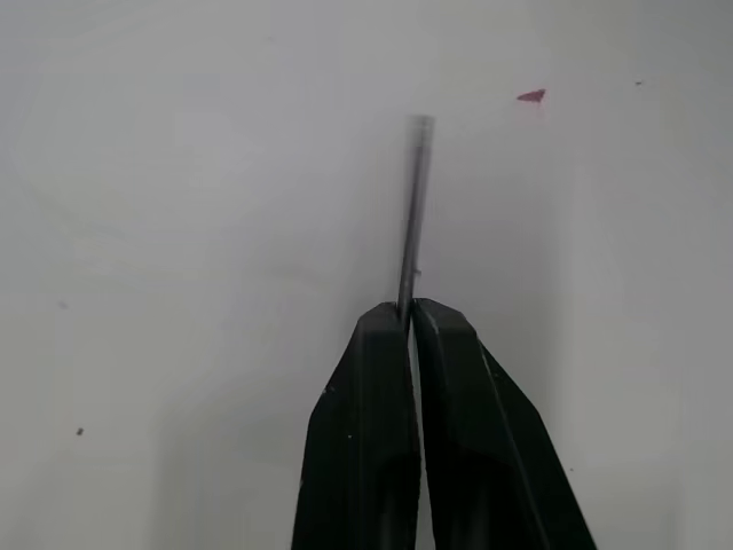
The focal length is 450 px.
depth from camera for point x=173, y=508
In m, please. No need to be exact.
roughly 0.10 meters

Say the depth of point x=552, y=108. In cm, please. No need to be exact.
roughly 11 centimeters

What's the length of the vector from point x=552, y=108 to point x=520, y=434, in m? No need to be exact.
roughly 0.08 meters

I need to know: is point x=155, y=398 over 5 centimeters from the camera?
yes

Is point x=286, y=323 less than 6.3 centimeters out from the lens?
no

